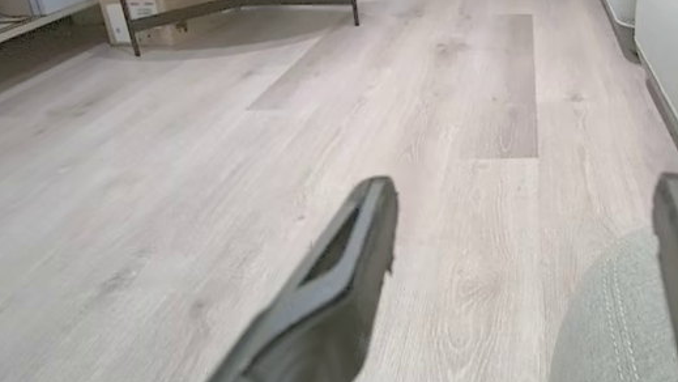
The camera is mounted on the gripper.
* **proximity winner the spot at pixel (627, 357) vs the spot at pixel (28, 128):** spot at pixel (627, 357)
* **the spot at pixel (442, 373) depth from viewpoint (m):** 0.830
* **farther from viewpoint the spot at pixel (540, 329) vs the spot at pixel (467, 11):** spot at pixel (467, 11)
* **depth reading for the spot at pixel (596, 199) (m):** 1.093
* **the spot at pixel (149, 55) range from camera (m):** 2.279
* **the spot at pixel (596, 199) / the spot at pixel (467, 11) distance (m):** 1.436
